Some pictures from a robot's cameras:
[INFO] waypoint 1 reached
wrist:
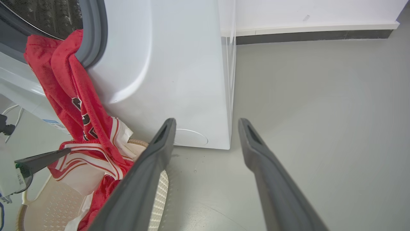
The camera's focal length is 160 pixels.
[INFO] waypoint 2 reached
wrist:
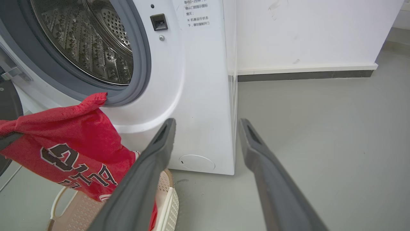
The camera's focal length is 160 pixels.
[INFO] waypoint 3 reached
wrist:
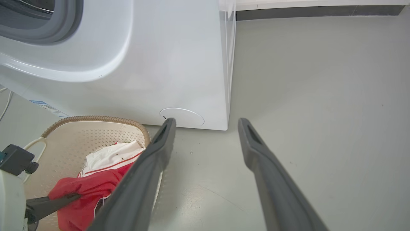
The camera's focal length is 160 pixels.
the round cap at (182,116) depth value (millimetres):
394
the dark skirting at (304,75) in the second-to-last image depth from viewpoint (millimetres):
839
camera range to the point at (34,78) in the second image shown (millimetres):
384
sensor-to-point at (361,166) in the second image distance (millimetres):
485
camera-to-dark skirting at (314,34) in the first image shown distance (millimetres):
707
